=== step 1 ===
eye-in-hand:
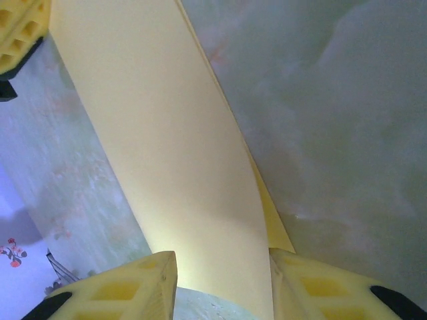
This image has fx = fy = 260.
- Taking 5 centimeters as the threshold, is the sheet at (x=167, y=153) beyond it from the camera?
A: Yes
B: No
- A
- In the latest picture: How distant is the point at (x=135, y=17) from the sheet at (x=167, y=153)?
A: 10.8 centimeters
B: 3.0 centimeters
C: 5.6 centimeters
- C
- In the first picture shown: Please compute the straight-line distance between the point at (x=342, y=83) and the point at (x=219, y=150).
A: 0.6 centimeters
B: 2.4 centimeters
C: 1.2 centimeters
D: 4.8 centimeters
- D
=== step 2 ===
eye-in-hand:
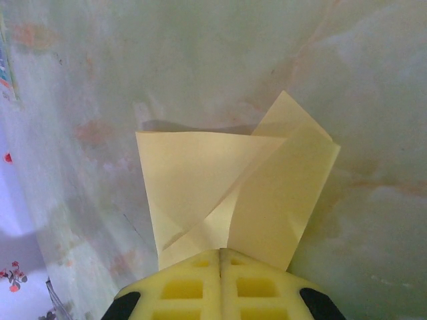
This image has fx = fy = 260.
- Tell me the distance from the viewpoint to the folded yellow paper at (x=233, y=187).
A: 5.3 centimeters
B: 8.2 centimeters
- B
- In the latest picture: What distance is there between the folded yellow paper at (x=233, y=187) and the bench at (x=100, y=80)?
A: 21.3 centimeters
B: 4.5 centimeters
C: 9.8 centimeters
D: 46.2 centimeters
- C
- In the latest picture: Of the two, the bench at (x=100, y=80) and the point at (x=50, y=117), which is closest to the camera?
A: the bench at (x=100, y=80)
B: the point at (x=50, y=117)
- A
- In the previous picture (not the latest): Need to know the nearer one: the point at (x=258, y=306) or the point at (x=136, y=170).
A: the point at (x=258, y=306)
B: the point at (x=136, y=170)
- A
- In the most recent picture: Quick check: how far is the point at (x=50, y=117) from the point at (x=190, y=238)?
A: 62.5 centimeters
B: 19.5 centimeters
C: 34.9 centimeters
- B
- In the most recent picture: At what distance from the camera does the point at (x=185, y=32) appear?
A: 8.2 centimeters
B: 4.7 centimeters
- A
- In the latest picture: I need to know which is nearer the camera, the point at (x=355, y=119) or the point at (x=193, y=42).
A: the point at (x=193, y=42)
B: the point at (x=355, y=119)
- B
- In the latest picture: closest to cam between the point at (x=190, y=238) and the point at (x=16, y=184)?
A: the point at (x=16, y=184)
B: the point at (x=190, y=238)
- B
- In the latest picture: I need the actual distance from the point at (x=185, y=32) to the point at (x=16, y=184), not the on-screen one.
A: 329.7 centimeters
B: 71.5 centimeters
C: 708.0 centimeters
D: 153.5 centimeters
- B
